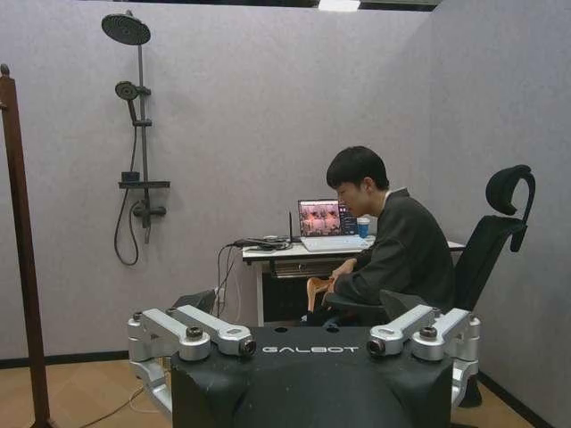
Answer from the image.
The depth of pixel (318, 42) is 2.18 m.
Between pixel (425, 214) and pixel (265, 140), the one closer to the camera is pixel (425, 214).
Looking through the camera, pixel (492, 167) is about 1.75 m away.
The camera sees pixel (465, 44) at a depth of 1.93 m.
